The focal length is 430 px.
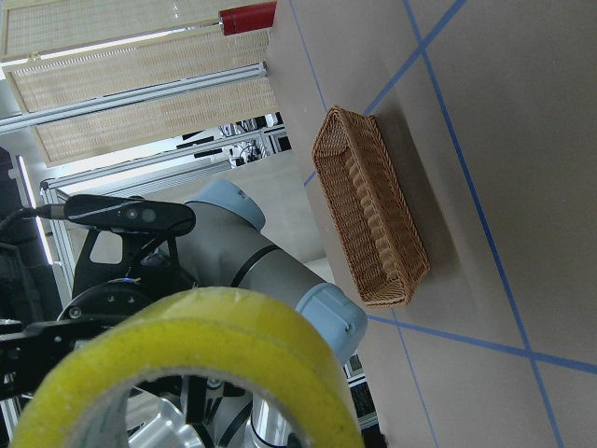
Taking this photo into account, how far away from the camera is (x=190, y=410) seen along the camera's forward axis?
0.780 ft

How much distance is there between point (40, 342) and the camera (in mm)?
218

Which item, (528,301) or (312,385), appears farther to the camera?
(528,301)

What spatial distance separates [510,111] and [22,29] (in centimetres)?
185.6

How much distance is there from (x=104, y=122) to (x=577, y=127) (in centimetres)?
167.9

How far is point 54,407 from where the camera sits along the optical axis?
0.11 meters

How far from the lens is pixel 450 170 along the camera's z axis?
55.8 cm

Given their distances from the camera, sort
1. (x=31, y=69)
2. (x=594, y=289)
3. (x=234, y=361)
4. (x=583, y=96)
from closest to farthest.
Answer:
(x=234, y=361) < (x=583, y=96) < (x=594, y=289) < (x=31, y=69)

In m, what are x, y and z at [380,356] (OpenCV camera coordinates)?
(0.200, 0.328, 1.056)

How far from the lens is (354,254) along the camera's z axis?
871mm

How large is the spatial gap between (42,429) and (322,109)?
0.92 meters

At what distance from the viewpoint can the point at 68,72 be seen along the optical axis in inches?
62.89

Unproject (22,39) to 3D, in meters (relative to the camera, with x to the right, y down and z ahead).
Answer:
(-1.039, -0.688, 1.611)

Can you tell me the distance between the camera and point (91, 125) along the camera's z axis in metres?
1.67

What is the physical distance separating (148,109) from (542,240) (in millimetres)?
1600

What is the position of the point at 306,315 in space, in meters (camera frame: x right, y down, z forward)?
(0.007, 0.079, 0.370)

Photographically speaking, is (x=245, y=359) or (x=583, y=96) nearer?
(x=245, y=359)

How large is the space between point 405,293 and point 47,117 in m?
1.08

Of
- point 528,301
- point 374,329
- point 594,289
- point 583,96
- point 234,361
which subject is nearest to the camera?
point 234,361

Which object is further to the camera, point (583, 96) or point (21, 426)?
point (583, 96)

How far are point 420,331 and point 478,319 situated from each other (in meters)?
0.21

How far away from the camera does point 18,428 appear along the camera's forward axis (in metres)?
0.11

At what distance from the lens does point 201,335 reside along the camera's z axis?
105 mm
